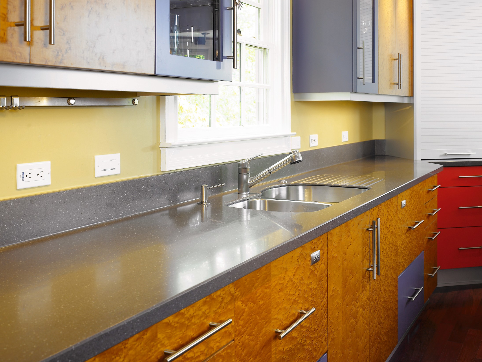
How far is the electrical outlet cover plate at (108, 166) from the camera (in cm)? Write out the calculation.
Opposite edges: (94, 165), (120, 165)
Real size ≈ 8.6 cm
Size in the image = 120 − 94 = 26 px
Focal length ≈ 480 px
Depth = focal length × real size / size in the image = 480 × 8.6 / 26 = 158.8 cm
